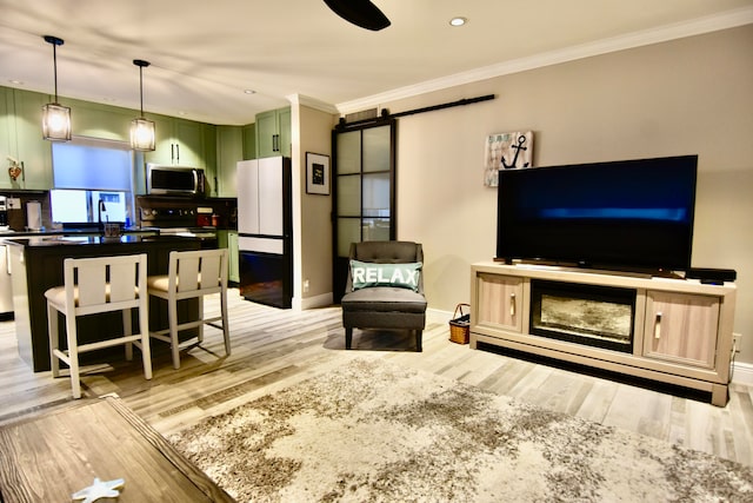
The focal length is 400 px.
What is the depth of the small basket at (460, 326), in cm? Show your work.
Opposite edges: (460, 302), (460, 344)
Actual size ≈ 37.3 cm
Size in pixels = 344 - 302 = 42 px
Distance from the camera = focal length × actual size / size in pixels = 400 × 37.3 / 42 = 355.2 cm
